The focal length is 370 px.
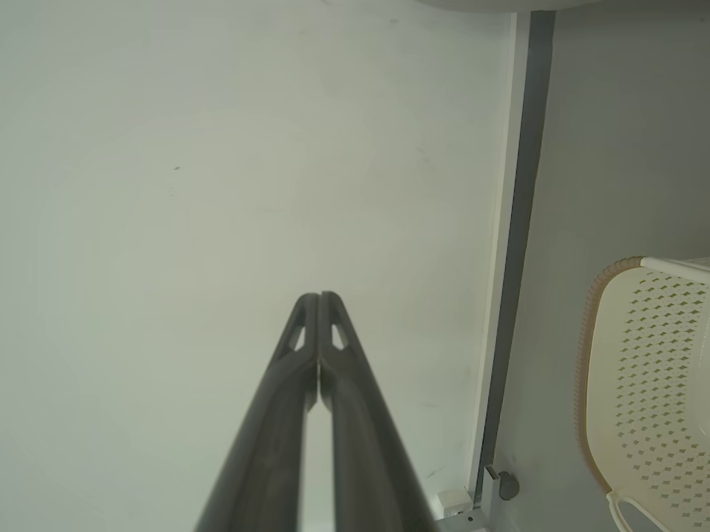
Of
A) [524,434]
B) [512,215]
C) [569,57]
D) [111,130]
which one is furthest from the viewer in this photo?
[524,434]

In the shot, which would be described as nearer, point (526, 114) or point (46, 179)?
point (46, 179)

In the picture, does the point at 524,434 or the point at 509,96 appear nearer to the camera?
the point at 509,96

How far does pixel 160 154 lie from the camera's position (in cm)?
49.2

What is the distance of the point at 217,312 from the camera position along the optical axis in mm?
620

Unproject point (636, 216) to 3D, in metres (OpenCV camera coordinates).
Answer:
(0.384, -0.067, 0.511)

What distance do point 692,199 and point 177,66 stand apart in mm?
654

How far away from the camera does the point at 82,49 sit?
41.8 cm

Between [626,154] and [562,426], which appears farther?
[562,426]

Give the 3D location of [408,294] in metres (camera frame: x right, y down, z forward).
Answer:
(0.101, 0.054, 0.695)

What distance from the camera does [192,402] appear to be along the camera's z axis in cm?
68.7

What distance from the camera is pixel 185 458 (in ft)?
2.442

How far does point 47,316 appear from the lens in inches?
21.53

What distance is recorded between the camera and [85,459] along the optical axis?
67.9 centimetres

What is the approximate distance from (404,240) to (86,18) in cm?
54.2

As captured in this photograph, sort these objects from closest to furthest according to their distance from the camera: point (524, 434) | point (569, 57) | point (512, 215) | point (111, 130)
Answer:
point (111, 130)
point (569, 57)
point (512, 215)
point (524, 434)

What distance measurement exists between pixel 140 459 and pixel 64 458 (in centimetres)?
14.2

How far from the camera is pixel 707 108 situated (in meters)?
0.401

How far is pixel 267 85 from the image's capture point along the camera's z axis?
0.486m

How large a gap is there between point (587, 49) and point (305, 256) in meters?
0.523

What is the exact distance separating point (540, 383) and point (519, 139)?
49.9 cm

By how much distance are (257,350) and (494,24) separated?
25.69 inches

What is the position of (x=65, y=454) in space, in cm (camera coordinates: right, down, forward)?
(-57.0, 37.3, 66.3)
